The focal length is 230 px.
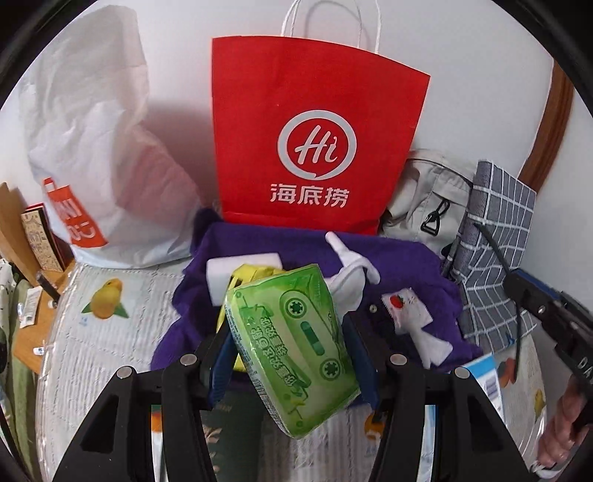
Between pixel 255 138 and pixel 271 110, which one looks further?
pixel 255 138

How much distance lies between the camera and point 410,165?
28.5cm

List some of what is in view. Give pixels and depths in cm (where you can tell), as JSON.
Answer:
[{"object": "tall red paper carrier bag", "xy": [314, 148], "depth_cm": 22.5}, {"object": "wooden bedside stand", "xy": [35, 328]}, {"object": "crinkled white plastic shopping bag", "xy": [99, 148]}]

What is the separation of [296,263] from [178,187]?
18.2cm

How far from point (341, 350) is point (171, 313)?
22.4cm

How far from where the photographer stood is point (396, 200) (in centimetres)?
31.7

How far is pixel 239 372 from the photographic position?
19.9 centimetres

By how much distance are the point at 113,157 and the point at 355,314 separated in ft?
0.72

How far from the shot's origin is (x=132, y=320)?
22.7 centimetres

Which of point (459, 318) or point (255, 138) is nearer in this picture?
point (255, 138)

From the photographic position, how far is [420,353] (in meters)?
0.23

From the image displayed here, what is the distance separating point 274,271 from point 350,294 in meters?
0.09

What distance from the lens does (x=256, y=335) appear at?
0.09 meters

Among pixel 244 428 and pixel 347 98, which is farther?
pixel 347 98

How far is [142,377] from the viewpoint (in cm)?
6.6

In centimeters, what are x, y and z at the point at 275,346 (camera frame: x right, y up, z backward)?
(-0.7, -3.8, -9.2)

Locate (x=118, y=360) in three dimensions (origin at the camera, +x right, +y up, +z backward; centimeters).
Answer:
(-20.8, -12.2, -19.1)

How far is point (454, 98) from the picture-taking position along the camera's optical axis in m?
0.25
